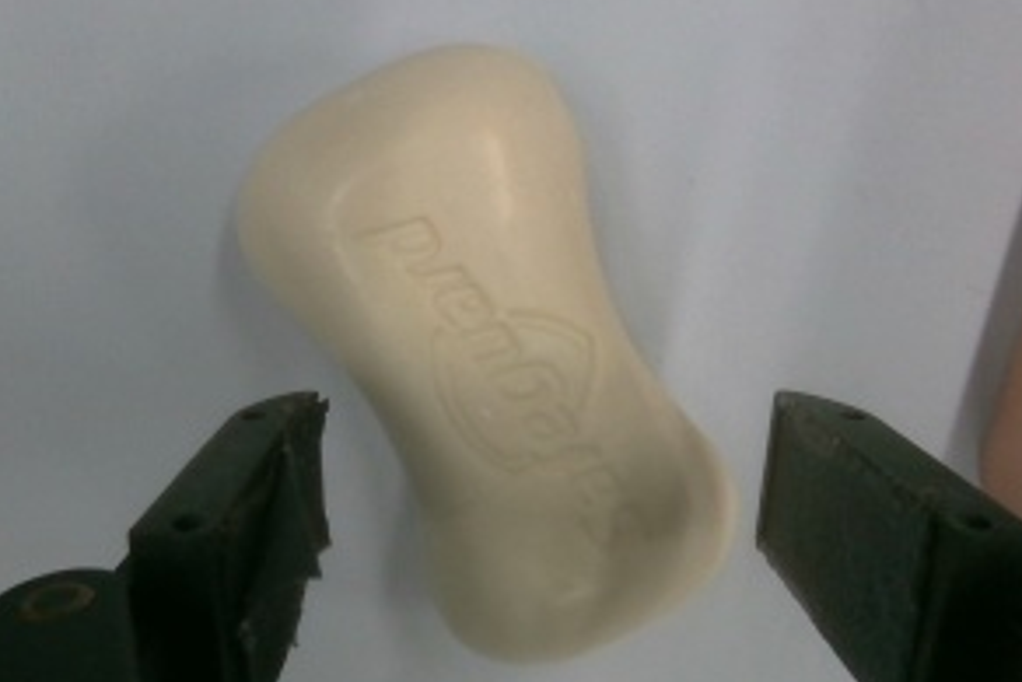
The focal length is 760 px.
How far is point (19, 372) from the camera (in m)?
0.129
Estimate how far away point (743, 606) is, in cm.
15.0
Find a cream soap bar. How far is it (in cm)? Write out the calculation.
Location: (495, 330)
Opposite edges: (353, 86), (647, 619)
Size in pixels = sqrt((647 - 353)**2 + (619 - 86)**2) = 609 px
Real size ~ 9.3 cm
Depth = focal length * real size / size in pixels = 760 * 9.3 / 609 = 11.6 cm
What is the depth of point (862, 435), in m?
0.086
